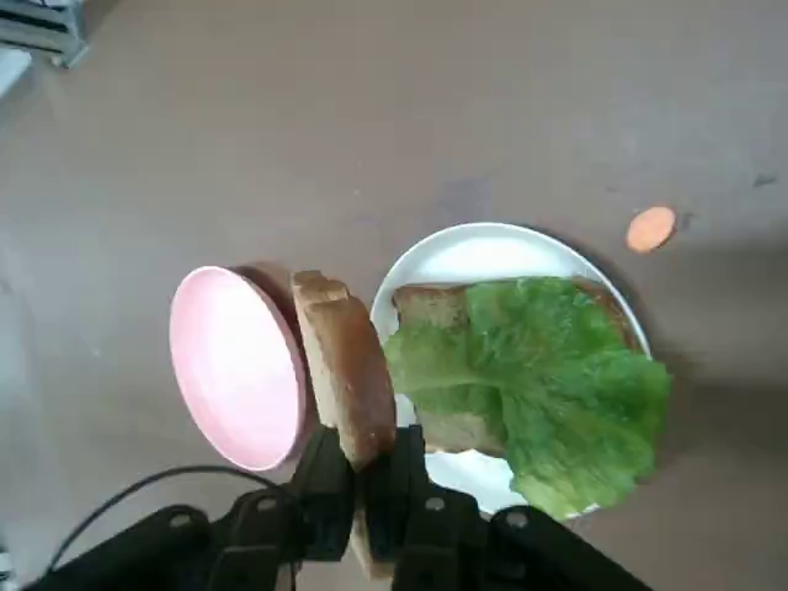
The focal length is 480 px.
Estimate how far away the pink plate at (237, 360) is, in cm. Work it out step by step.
Real span: about 19.5 cm
Edges: (205, 267), (271, 467)
Span in the image = sqrt((271 - 205)^2 + (467 - 267)^2) = 211 px
Distance = focal length * real span / span in the image = 480 * 19.5 / 211 = 44.4 cm
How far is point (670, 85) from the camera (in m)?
0.22
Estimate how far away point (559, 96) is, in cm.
25.4
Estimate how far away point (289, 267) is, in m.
0.41
